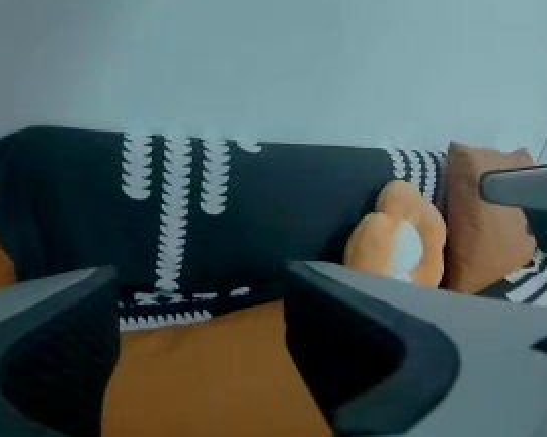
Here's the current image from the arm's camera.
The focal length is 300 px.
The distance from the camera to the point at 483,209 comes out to 28in.
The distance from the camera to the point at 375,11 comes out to 19in.
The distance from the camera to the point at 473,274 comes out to 29in.
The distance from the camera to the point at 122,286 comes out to 19in.
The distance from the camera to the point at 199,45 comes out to 15in.
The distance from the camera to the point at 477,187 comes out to 28in.
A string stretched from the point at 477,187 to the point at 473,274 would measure 8in.
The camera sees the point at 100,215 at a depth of 17in.
